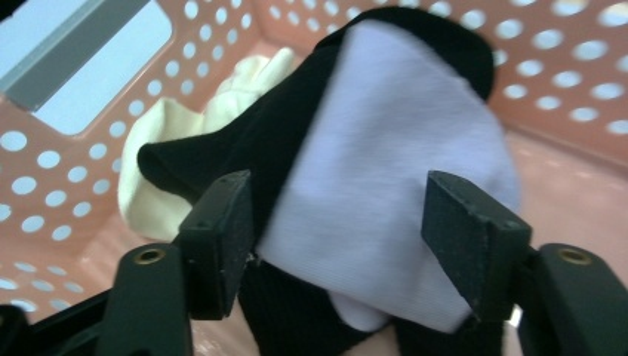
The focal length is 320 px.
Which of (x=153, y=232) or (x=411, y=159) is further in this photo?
(x=153, y=232)

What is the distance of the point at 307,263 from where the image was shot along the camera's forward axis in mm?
103

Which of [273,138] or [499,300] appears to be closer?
[499,300]

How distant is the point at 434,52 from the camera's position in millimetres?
131

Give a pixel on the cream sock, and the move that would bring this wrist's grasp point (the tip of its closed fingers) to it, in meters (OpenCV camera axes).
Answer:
(147,206), offset (-0.097, 0.009, 0.057)

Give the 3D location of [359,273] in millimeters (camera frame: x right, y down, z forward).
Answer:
(17, 35, 117)

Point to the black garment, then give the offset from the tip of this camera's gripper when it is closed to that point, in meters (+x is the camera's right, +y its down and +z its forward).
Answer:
[245,149], offset (-0.033, -0.017, 0.001)

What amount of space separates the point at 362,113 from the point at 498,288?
76 mm

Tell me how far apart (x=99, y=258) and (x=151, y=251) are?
0.150 m

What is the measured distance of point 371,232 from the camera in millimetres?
109

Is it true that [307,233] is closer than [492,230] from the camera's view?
No

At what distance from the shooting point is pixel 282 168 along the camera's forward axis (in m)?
0.110

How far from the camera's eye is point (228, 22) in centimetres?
19.8

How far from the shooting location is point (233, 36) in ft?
0.673

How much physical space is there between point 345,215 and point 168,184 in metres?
0.082

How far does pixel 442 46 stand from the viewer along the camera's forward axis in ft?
0.435

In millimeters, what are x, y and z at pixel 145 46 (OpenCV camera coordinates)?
(-88, -68, 167)

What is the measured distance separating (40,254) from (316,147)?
0.508 feet

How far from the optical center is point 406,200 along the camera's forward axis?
0.345ft
